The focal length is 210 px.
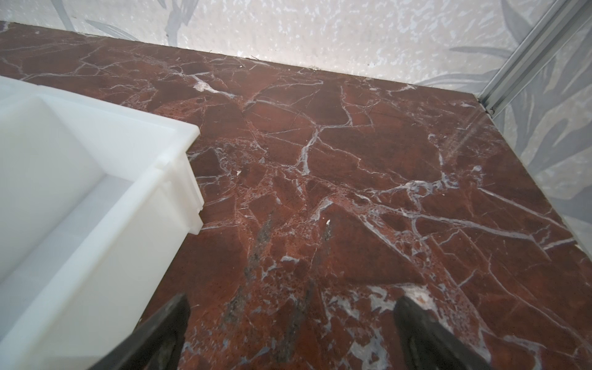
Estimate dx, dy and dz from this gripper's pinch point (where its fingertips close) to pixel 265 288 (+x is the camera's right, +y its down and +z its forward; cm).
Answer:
(-1.6, 2.2, 6.2)

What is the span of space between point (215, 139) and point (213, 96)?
0.275 ft

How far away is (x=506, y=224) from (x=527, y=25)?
32.5cm

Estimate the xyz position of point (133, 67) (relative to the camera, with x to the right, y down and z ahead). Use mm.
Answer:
(-237, -170, 318)

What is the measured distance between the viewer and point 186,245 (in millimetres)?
170

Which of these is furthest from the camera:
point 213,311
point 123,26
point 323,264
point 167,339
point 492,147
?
point 123,26

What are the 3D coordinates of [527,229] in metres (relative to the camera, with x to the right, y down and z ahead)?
(0.238, 0.040, 0.207)

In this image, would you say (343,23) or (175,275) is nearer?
(175,275)

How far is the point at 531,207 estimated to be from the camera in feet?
0.735

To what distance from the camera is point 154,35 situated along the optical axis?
397mm

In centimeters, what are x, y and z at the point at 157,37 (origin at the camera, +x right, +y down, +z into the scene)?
(-25.0, -26.5, 39.8)

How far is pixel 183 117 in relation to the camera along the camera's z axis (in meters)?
0.262

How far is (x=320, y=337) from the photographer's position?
0.467ft

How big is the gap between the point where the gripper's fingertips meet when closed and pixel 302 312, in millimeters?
66

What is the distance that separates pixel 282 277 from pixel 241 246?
4.0cm

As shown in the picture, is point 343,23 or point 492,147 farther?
point 343,23

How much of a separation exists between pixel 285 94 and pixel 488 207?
278mm

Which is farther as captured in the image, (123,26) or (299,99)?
(123,26)

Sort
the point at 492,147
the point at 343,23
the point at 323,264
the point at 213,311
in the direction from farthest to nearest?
1. the point at 343,23
2. the point at 492,147
3. the point at 323,264
4. the point at 213,311

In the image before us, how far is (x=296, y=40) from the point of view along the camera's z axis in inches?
14.68

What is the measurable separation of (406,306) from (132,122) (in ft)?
0.582

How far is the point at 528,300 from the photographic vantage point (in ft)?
0.551

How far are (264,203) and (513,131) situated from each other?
1.479 ft

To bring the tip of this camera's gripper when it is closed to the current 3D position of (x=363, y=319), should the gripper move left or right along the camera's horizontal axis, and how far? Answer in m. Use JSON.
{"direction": "right", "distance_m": 0.055}

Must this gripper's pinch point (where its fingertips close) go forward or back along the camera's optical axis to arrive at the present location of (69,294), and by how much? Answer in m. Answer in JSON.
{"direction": "back", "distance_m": 0.017}

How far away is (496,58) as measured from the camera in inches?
13.88

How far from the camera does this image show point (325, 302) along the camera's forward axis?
155mm
